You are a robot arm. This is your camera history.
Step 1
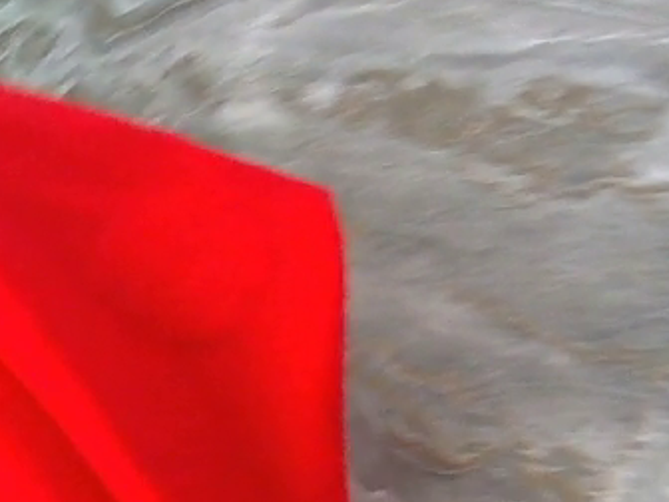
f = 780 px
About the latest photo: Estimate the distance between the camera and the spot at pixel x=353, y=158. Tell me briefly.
Approximately 30.3 cm.

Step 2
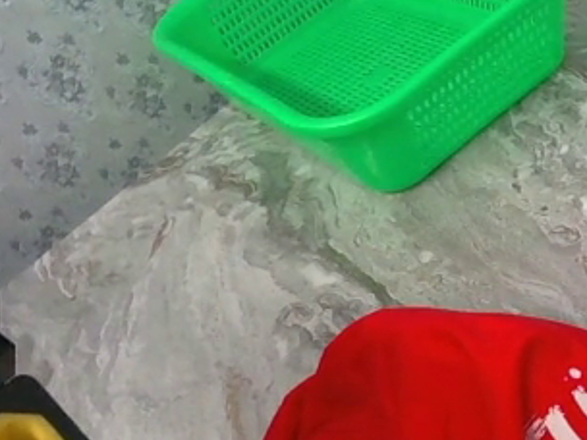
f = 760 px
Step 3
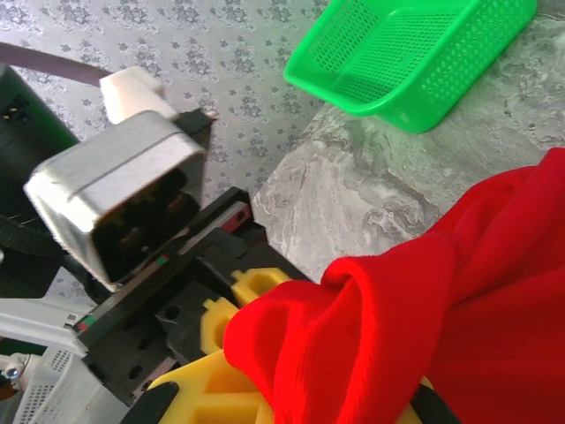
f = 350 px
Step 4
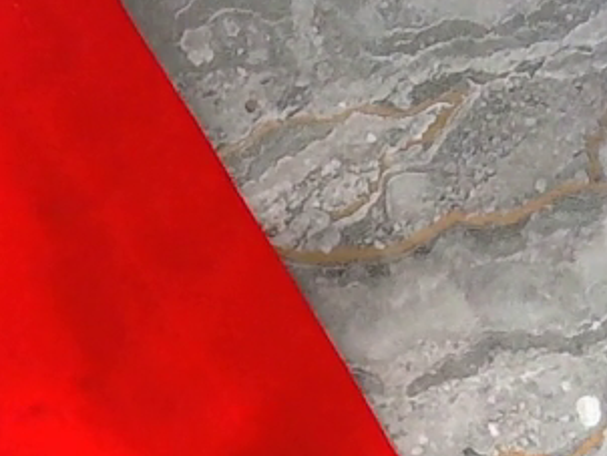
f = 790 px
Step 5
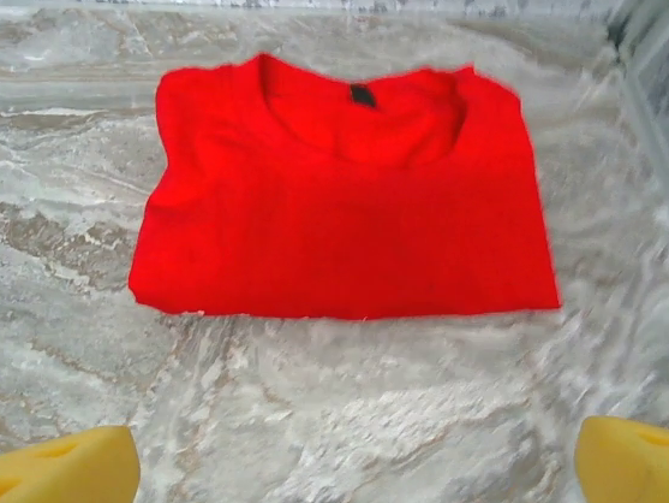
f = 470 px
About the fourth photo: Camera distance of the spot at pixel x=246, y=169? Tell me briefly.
12.8 cm.

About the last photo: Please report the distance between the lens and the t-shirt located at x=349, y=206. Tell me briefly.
Depth: 27.2 cm.

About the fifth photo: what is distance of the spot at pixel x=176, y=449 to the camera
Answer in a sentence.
It's about 25.0 cm away.

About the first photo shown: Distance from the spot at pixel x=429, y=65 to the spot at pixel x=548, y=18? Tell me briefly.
Approximately 4.5 cm.

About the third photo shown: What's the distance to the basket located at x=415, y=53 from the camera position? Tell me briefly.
Estimated at 51.9 cm.

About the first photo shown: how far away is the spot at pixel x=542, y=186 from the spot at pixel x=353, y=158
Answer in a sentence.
My estimate is 7.4 cm.

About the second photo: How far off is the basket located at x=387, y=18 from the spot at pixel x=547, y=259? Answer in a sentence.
My estimate is 39.1 cm.

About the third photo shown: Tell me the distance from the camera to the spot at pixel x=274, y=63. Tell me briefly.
67.8 cm from the camera.

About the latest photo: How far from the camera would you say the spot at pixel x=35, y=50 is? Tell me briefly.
37.0 cm, roughly.

